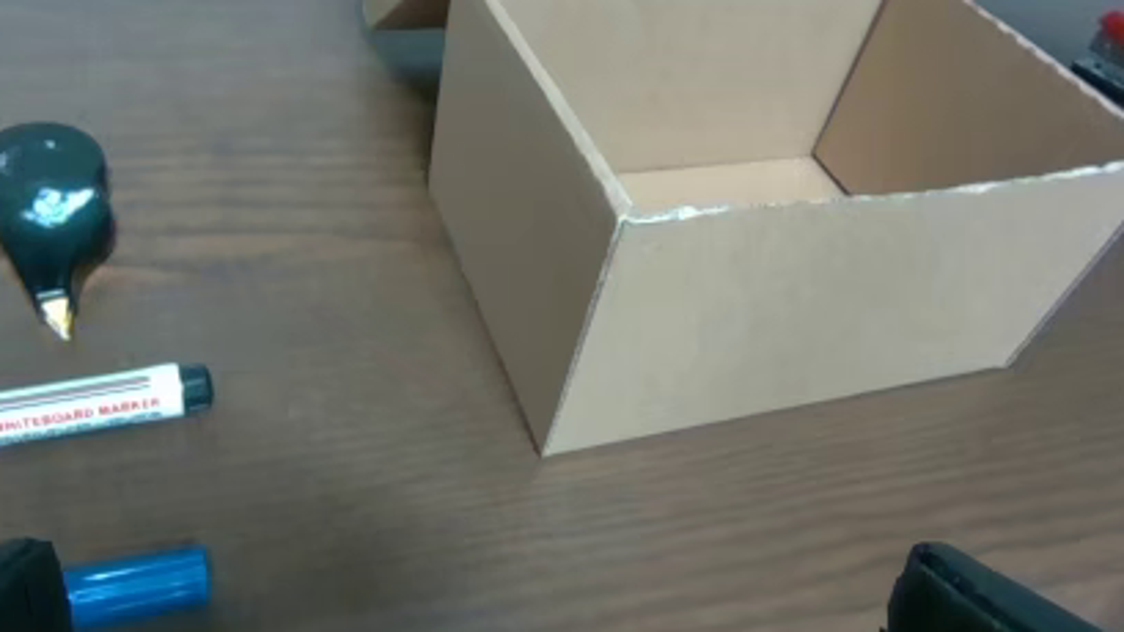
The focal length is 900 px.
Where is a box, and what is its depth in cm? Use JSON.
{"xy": [894, 163], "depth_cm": 37.1}
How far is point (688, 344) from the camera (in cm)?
25.6
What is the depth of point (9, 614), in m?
0.09
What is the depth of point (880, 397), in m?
0.32
